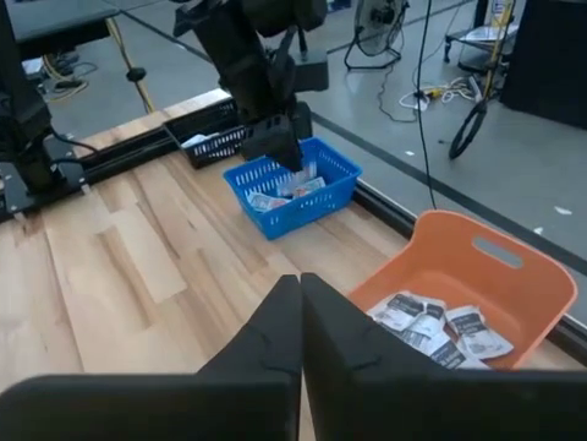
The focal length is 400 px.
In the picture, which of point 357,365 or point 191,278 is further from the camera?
point 191,278

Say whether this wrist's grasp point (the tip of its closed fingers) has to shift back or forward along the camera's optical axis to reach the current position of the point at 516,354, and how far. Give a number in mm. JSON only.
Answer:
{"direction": "forward", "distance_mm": 259}

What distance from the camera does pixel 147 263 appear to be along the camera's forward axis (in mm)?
499

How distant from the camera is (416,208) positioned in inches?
70.92

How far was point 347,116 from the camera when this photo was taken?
98.98 inches

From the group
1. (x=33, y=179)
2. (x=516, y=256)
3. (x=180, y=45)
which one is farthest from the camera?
(x=180, y=45)

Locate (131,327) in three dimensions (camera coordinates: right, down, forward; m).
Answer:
(-0.181, 0.119, 0.426)

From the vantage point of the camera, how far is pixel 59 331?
427mm

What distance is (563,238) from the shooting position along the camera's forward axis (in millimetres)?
1616

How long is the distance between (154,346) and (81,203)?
320 mm

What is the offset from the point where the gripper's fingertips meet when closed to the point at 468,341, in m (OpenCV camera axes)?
(0.160, 0.093, 0.269)

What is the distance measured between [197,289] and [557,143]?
221.9 centimetres

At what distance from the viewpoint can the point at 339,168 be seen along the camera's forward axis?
0.549 meters

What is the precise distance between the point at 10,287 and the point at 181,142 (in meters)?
0.353

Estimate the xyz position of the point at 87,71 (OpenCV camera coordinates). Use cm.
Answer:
(-194.3, -140.1, 357.0)

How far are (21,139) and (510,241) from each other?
2.047ft

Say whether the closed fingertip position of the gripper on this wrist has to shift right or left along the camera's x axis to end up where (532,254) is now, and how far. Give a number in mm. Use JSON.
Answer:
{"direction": "right", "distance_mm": 209}

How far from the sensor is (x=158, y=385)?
3.4 cm

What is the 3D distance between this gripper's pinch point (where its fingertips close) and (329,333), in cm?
3.7

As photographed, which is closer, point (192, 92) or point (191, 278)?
point (191, 278)

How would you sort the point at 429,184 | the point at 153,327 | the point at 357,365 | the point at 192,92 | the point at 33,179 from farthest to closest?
1. the point at 192,92
2. the point at 429,184
3. the point at 33,179
4. the point at 153,327
5. the point at 357,365

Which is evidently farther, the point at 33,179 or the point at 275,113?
the point at 33,179

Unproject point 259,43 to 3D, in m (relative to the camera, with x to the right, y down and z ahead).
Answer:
(-0.036, -0.187, 0.417)

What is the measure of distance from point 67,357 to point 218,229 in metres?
0.234

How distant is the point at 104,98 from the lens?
3060mm

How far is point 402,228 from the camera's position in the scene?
49.8 centimetres

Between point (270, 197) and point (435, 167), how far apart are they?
1.656 m
